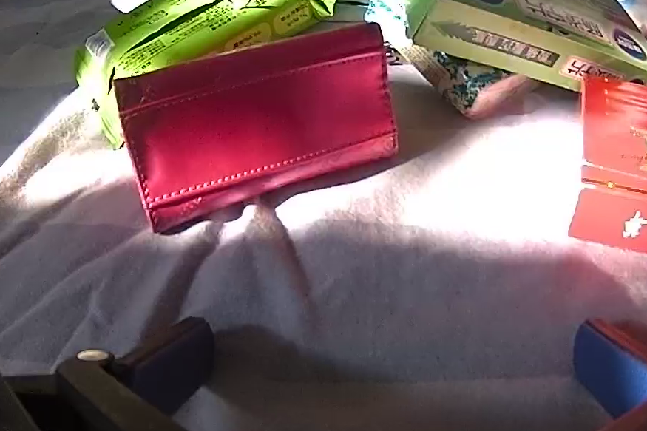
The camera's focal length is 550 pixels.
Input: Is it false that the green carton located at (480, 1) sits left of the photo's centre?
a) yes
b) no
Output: a
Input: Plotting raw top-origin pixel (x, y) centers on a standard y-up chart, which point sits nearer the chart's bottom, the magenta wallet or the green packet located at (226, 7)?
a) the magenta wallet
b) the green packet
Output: b
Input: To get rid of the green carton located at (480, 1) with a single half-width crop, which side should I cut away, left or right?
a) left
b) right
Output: b
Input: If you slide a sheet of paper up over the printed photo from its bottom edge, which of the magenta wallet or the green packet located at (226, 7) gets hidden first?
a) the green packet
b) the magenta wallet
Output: b
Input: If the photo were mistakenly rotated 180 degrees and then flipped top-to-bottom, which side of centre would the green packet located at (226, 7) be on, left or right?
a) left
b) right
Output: b
